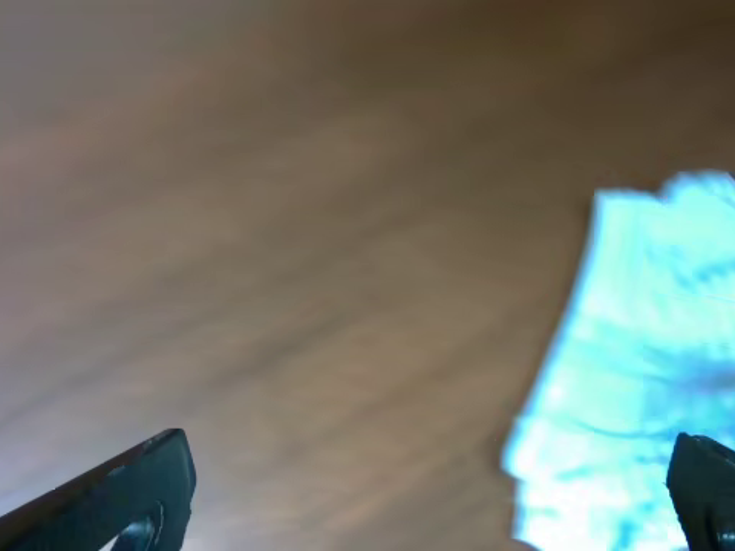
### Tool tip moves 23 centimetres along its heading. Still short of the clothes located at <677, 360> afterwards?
No.

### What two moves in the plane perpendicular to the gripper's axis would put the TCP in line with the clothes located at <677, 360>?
Move the gripper 5.2 inches right and 3.6 inches down.

